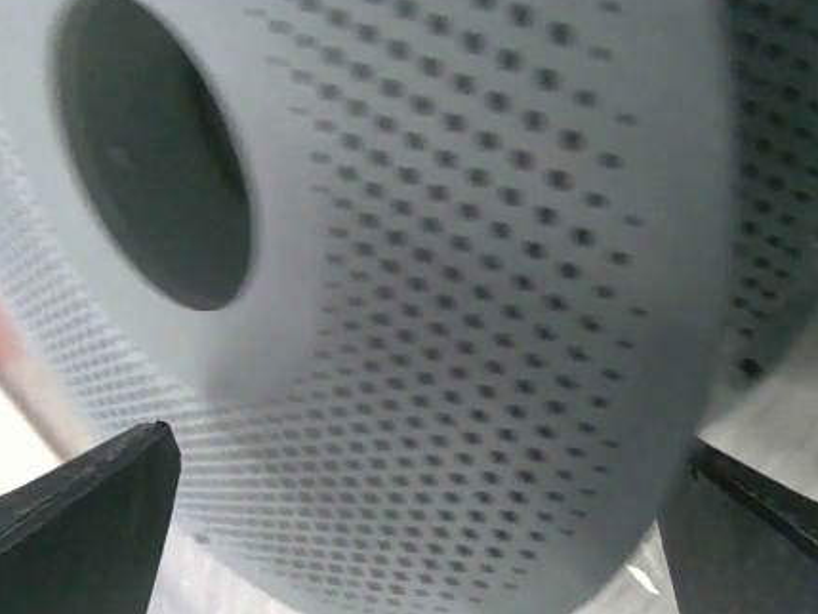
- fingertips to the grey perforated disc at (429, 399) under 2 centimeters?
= Nope
